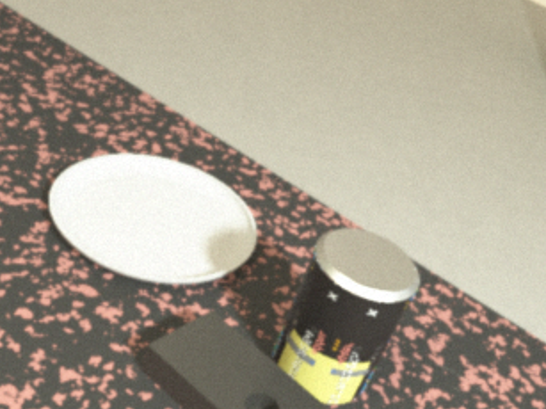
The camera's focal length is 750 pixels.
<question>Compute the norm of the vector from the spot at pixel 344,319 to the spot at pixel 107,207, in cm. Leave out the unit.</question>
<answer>25.7</answer>
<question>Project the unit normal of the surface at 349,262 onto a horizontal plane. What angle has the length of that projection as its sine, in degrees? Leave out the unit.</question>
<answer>0</answer>
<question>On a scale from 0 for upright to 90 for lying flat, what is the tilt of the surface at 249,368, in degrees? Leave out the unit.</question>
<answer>90</answer>
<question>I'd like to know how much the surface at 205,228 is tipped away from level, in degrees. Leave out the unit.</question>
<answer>0</answer>
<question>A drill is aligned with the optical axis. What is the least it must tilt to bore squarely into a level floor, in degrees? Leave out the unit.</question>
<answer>58</answer>
